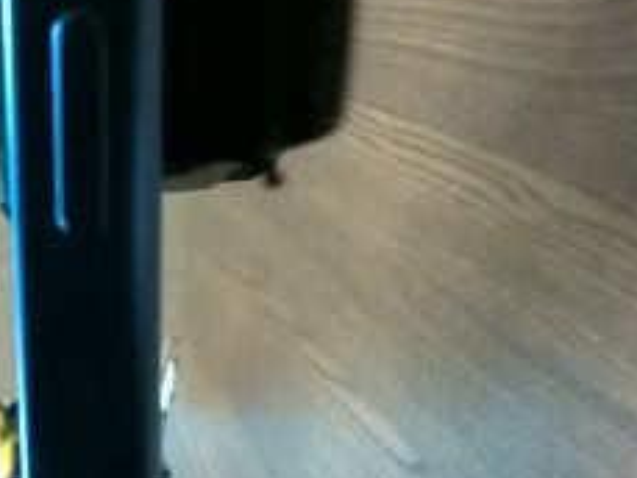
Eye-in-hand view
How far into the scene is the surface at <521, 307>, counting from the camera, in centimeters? 41.8 centimeters
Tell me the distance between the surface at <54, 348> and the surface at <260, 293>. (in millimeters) 644 millimeters
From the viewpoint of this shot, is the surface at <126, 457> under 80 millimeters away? yes
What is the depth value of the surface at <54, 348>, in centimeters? 5.8 centimeters
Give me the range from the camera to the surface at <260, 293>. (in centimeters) 70.0 centimeters
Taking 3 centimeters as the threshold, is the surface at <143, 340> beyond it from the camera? yes
